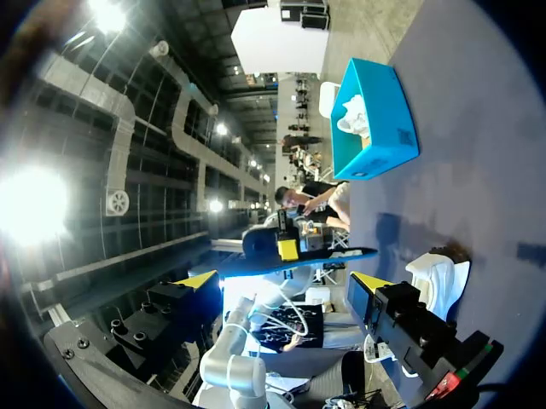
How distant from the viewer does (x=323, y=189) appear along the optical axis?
1.759 m

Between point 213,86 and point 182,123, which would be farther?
point 213,86

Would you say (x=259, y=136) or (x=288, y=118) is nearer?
(x=288, y=118)

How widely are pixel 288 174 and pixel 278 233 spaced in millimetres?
6822

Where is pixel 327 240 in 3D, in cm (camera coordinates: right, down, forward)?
(66.8, 49.3, 276.1)

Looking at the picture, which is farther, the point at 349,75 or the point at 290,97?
the point at 290,97

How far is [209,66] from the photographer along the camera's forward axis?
15.743 feet

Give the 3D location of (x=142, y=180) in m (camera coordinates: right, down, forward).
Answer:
(-3.895, -0.806, 3.751)

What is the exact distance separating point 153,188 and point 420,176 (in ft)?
18.627

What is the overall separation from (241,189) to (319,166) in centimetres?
342.0

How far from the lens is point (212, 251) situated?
658.4 cm

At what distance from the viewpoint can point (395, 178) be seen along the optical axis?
0.460m

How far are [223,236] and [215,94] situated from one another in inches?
237.25

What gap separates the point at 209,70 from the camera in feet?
16.294

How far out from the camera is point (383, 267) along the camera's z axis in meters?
0.517

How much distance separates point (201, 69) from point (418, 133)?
7.434 m

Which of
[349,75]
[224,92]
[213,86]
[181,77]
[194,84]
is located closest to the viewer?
[349,75]

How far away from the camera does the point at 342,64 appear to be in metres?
2.697

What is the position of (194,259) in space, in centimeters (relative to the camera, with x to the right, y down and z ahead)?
(-322.3, 179.2, 569.8)

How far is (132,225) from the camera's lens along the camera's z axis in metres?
3.502

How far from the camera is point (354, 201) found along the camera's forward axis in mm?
850

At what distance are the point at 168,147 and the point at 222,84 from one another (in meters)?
3.864

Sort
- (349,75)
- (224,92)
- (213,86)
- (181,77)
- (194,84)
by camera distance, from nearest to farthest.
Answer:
(349,75) < (181,77) < (194,84) < (213,86) < (224,92)
